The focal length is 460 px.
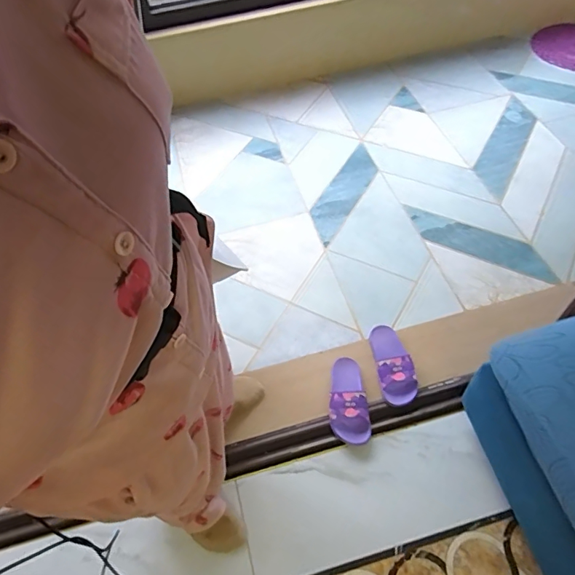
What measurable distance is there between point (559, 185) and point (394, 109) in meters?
0.774

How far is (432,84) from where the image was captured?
2.147 m

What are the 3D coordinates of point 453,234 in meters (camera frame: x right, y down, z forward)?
(0.580, -0.187, 1.609)

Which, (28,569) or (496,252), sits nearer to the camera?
(28,569)

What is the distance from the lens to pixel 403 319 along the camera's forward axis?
140.0 centimetres

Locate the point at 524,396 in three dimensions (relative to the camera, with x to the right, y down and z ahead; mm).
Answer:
(426, 196, 826)

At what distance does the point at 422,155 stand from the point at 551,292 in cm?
79.3

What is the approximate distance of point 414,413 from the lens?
117.4 cm

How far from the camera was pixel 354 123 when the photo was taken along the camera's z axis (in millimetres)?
2067

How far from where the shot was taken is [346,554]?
3.303ft

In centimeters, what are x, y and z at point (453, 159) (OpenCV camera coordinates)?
(66.6, -51.3, 184.6)

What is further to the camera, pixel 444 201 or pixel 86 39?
pixel 444 201

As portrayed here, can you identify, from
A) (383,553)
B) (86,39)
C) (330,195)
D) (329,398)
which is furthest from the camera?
(330,195)

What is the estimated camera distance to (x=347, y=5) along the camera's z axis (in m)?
2.210

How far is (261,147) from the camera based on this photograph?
1944 millimetres

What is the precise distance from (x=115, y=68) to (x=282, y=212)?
5.025 ft

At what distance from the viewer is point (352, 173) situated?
182.4 cm

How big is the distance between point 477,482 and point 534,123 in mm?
1582

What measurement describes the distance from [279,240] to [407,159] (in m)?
0.648

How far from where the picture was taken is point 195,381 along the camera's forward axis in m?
0.416

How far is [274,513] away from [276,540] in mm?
55

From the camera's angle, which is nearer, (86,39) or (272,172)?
(86,39)

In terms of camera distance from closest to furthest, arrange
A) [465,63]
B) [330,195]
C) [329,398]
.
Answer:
[329,398] < [330,195] < [465,63]
